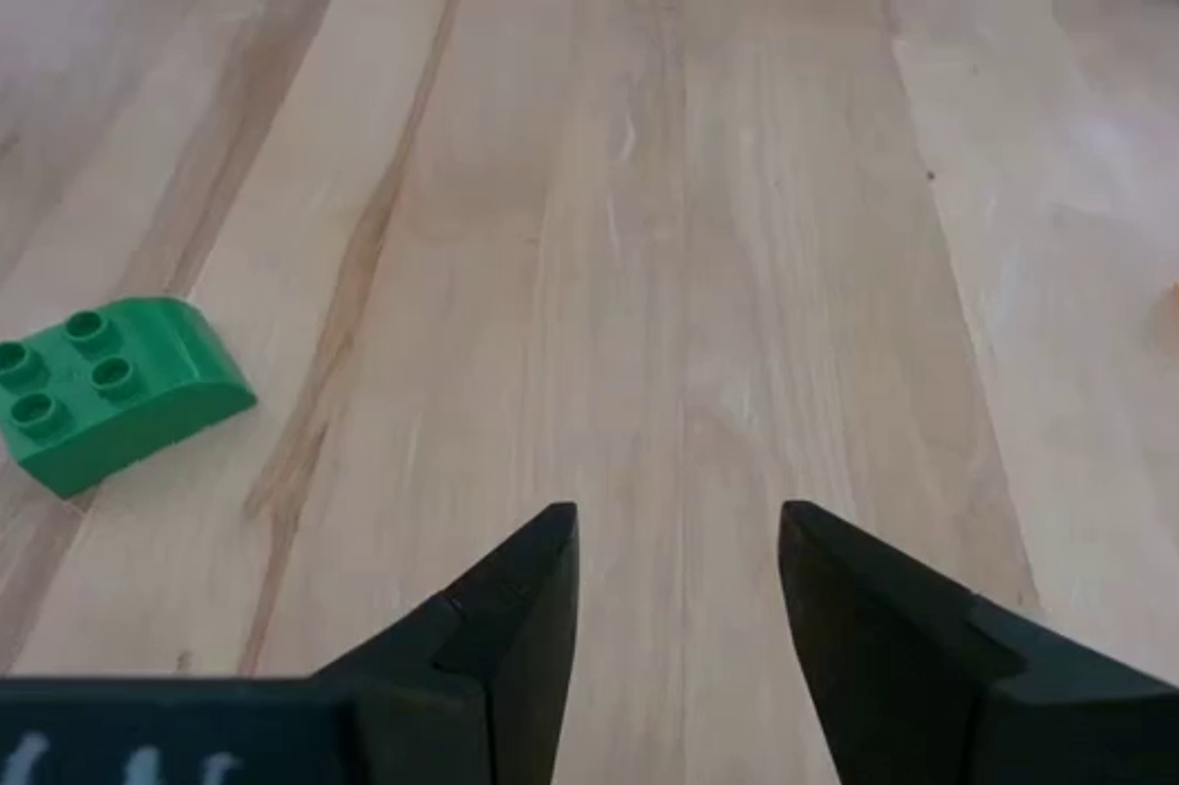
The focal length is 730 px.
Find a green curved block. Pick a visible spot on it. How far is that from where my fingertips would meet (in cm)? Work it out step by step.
Where the fingertips would meet: at (677, 531), depth ≈ 10.9 cm
Green curved block: at (124, 379), depth ≈ 14.9 cm
Ahead = object depth - fingertip depth = 14.9 - 10.9 = 4.0 cm
Right of the fingertips ≈ -11.0 cm
Down from the fingertips ≈ -2.4 cm
Straight-line distance = sqrt(ahead^2 + right^2 + down^2) = sqrt(4.0^2 + (-11.0)^2 + (-2.4)^2) = 11.9 cm
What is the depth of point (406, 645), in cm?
6.4
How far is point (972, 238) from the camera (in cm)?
24.1
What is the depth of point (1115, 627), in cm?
17.4
